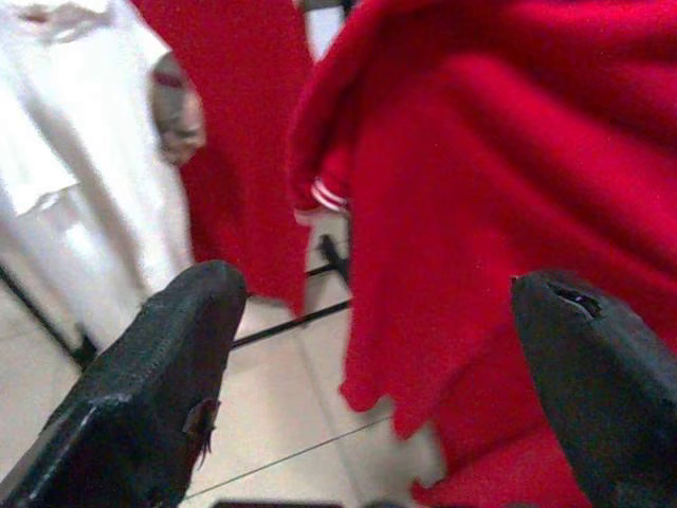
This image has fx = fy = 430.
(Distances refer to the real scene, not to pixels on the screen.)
### So how far is point (341, 481) from point (312, 349)?
300 millimeters

### camera to point (133, 40) distance pls
573 millimeters

### From where this photo was taken, how far away is point (174, 354)?
66 millimeters

